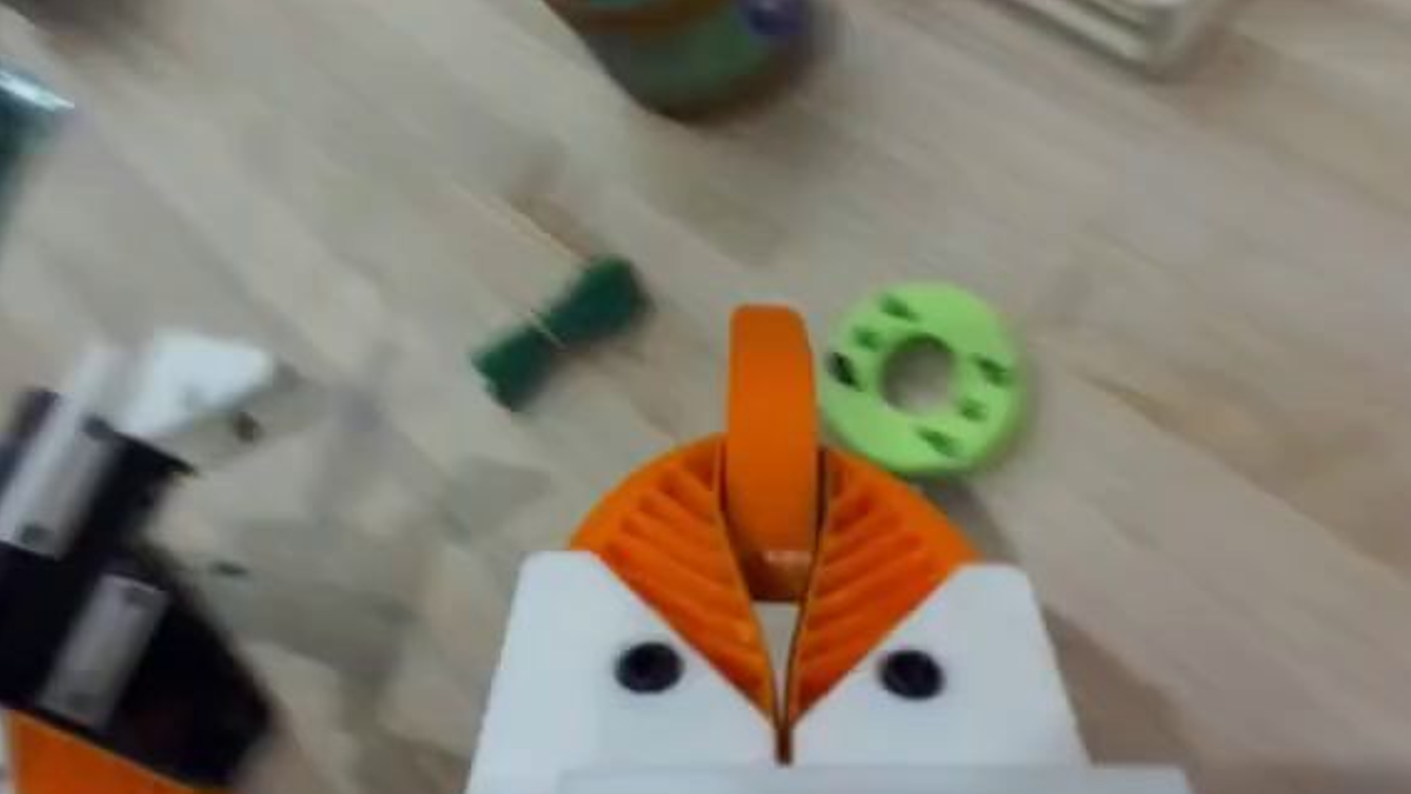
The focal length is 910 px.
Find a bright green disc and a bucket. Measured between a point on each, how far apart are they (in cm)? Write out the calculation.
Bright green disc: at (938, 442), depth ≈ 39.6 cm
Bucket: at (695, 53), depth ≈ 44.4 cm
Difference in the image plane ≈ 21.9 cm
Depth difference = 44.4 - 39.6 = 4.8 cm
Total distance = √(difference in the image plane² + depth difference²) = √(21.9² + 4.8²) = 22.4 cm
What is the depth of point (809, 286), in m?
0.455
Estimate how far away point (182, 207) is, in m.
0.606
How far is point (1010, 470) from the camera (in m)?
0.398
